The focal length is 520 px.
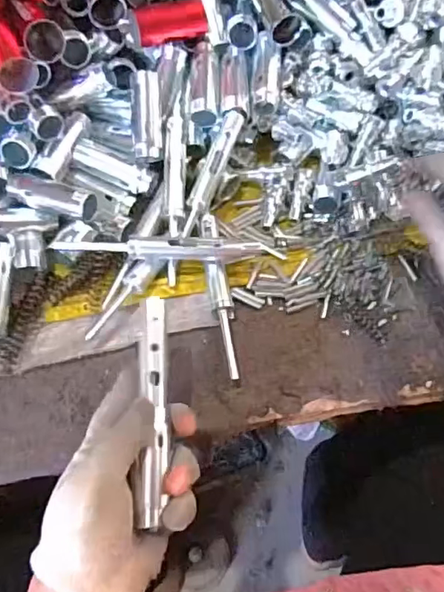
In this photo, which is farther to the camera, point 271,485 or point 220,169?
point 271,485

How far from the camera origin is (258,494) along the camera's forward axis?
2.995ft

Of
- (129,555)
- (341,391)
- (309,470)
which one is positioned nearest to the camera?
(129,555)

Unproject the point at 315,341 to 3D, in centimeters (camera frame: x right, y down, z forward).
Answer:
(7.4, 3.6, 41.2)

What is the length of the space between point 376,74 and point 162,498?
0.39 m

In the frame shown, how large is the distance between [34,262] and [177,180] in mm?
133

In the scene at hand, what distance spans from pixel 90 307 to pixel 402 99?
0.32 m

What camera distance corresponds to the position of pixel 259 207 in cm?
46.5

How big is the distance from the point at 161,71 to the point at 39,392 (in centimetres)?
28.2

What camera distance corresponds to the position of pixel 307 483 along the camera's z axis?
0.84 m

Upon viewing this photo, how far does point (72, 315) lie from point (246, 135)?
8.92 inches

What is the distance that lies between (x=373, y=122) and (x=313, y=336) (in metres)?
0.20

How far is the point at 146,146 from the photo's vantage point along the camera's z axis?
1.441ft

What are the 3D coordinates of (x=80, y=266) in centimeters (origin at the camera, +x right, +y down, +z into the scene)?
(-11.3, -2.4, 42.7)

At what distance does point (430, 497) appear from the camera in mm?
631

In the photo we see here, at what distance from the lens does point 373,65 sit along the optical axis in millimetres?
454

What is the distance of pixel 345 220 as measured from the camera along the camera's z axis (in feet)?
1.50

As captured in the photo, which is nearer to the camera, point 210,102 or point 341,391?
point 341,391

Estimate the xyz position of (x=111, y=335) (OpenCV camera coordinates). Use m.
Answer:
(-0.087, 0.031, 0.413)

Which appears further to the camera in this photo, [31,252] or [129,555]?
[31,252]

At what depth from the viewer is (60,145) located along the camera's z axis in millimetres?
446

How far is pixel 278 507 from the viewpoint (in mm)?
912

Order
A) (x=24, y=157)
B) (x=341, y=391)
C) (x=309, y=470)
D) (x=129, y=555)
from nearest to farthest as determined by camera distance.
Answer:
1. (x=129, y=555)
2. (x=341, y=391)
3. (x=24, y=157)
4. (x=309, y=470)
